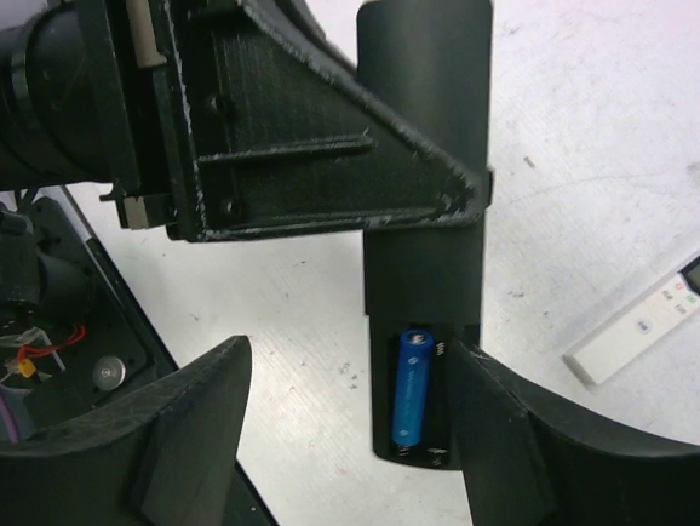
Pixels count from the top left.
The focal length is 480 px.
> Q: how far are the fingertips from the white remote (metres)?
0.284 m, roughly.
